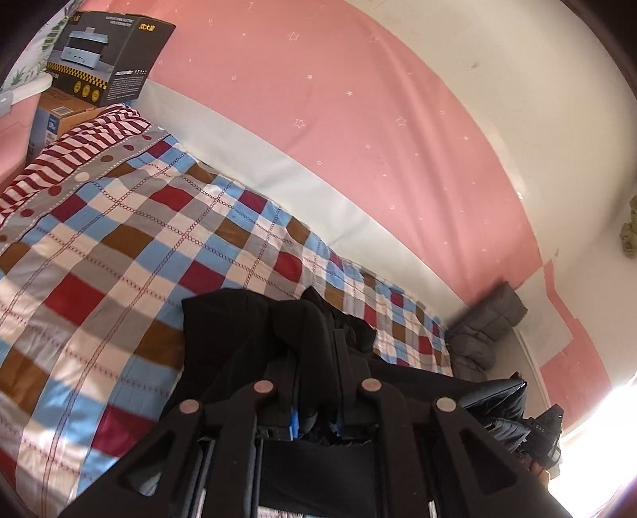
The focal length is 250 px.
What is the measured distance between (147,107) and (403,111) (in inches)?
28.32

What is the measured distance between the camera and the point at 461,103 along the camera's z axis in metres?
0.468

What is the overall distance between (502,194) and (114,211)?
1068mm

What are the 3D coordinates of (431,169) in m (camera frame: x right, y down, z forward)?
(0.336, -0.299, 0.608)

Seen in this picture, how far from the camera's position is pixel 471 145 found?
1.783 ft

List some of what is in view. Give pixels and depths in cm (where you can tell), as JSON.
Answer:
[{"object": "black fabric garment", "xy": [239, 343]}, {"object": "dark printed cardboard box", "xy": [107, 60]}, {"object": "grey quilted cushion", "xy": [485, 330], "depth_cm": 96.8}, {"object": "red-and-white striped cloth", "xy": [80, 147]}, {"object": "pink star-patterned wall", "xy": [339, 100], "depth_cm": 50.3}]

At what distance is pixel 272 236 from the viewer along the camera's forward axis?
23.81 inches

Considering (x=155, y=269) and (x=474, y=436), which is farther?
(x=155, y=269)

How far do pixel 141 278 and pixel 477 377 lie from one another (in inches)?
52.17

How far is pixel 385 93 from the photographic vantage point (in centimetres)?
48.0

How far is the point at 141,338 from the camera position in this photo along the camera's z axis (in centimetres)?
26.8

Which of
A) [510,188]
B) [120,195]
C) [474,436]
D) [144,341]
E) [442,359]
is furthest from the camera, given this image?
[442,359]

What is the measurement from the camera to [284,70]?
17.63 inches

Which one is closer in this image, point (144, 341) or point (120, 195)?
point (144, 341)

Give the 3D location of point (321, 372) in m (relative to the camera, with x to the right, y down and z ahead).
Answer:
(0.002, 0.038, 0.088)

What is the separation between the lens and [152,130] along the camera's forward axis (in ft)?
1.511

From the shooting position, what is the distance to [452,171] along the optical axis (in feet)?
1.982

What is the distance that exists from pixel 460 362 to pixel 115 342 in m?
1.203
